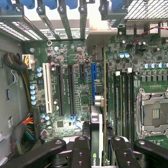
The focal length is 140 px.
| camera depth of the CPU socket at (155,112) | 25.7 centimeters |
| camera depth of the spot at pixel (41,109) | 24.9 centimeters |
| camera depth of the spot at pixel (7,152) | 18.1 centimeters |
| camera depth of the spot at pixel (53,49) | 24.8 centimeters |
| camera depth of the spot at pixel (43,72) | 23.9 centimeters |
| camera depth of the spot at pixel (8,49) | 20.3 centimeters |
